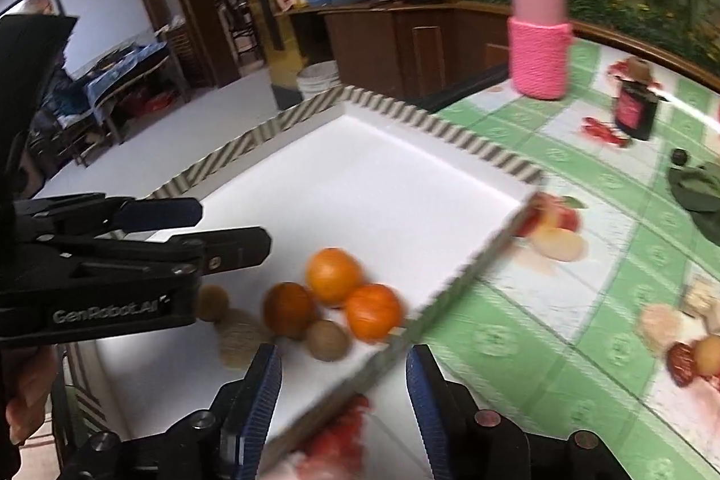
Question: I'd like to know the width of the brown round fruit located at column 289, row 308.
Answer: Roughly 29mm.

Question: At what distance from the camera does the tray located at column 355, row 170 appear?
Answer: Roughly 290mm.

